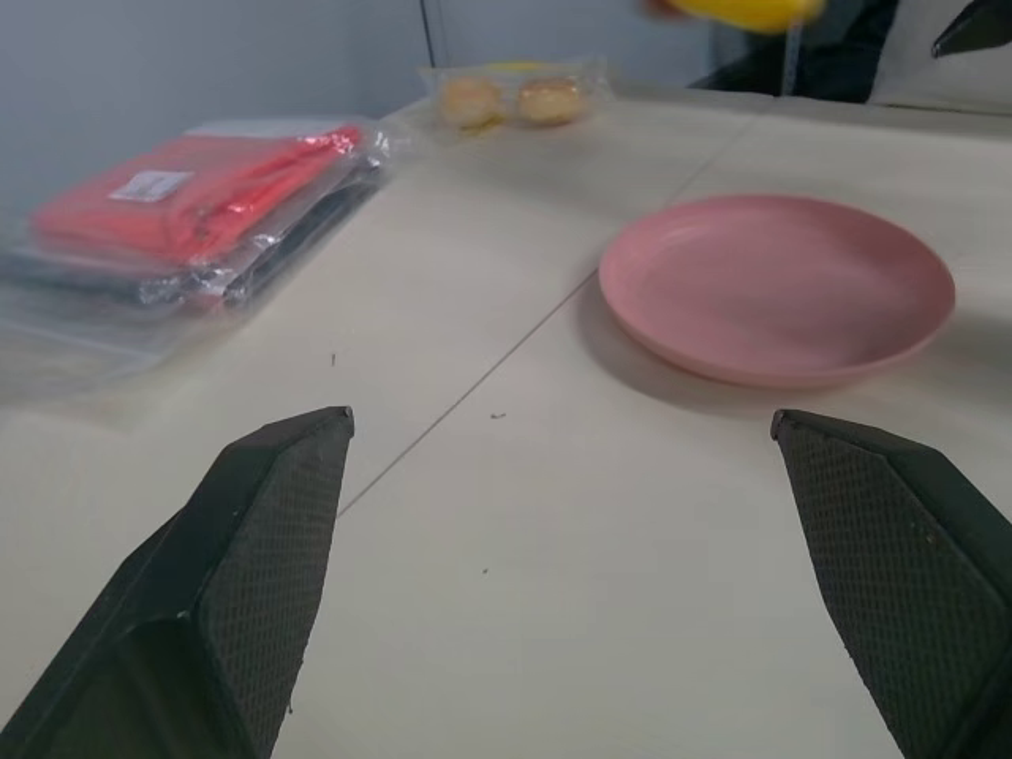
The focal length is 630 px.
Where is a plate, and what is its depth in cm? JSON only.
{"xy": [774, 286], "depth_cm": 38.0}
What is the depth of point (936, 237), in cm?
41.4
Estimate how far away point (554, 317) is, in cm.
40.0
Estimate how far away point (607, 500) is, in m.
0.284
